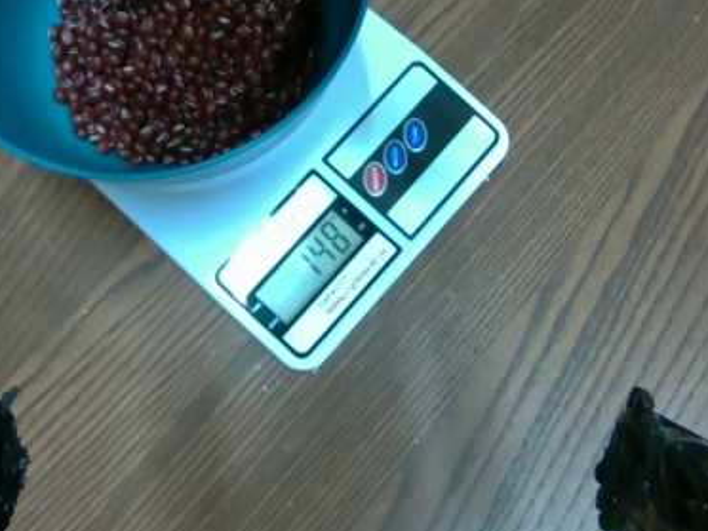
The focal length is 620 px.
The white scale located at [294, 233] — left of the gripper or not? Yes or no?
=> Yes
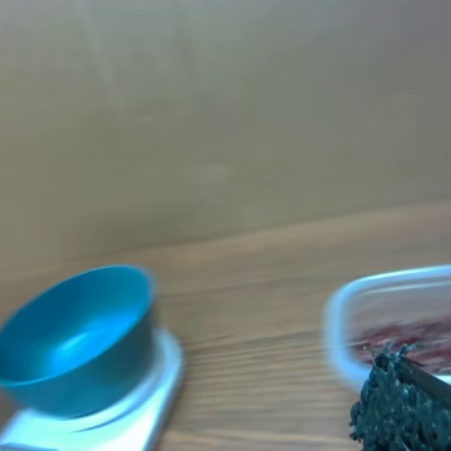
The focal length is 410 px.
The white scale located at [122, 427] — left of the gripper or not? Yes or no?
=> Yes
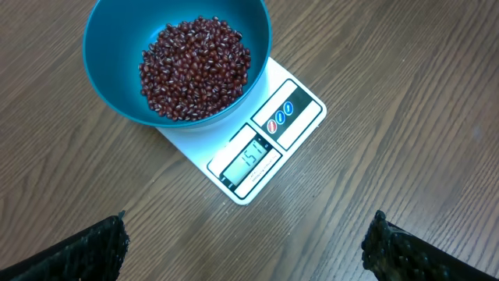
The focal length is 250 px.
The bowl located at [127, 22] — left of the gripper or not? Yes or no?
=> Yes
